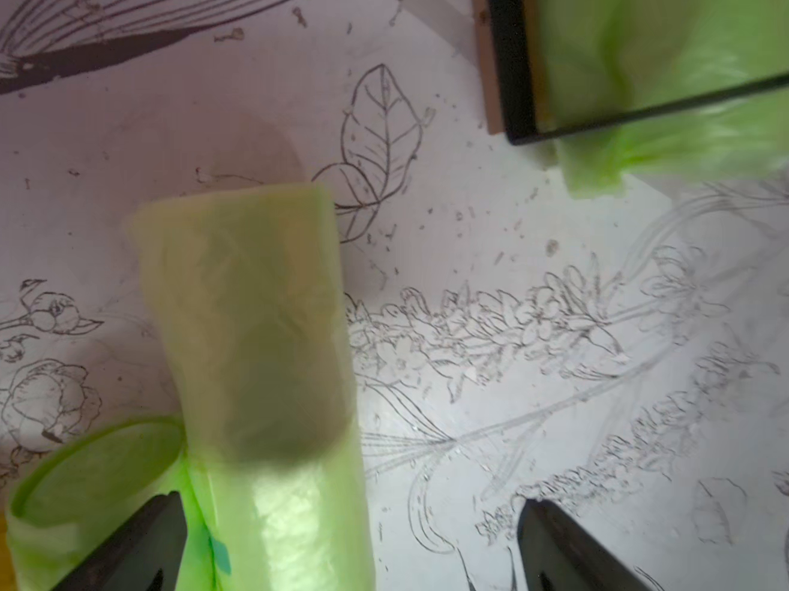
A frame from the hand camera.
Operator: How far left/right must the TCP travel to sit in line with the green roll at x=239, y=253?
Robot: 3 centimetres left
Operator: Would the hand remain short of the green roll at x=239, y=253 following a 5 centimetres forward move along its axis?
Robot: no
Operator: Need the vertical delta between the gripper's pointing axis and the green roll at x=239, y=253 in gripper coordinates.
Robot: 5 centimetres up
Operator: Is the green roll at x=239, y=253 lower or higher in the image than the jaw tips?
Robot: higher
